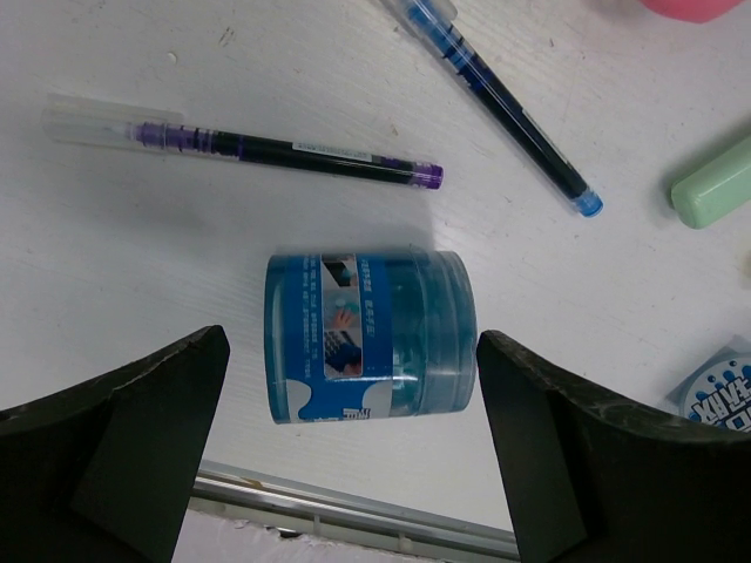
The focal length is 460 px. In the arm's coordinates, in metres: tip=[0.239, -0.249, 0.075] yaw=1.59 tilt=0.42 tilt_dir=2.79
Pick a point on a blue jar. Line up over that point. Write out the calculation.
Blue jar: pixel (370, 334)
Where the gripper would land: (349, 335)
Gap right in the image ≈ 0.006 m
Gap up in the image ≈ -0.001 m
Image right, in the arm's axes = (cos(yaw), sin(yaw)) = (cos(1.59), sin(1.59)) = (-0.019, 1.000)
Image up, in the arm's axes = (-sin(yaw), cos(yaw)) = (-1.000, -0.019)
Move = gap right · image right + gap up · image up = 0.006 · (-0.019, 1.000) + (-0.001) · (-1.000, -0.019) = (0.001, 0.006) m
Goal = tip + move = (0.239, -0.249) + (0.001, 0.006) = (0.240, -0.243) m
Distance to move = √(0.001² + 0.006²) = 0.006 m
Lined up to begin with (within 0.02 m)? 0.006 < 0.02, so yes
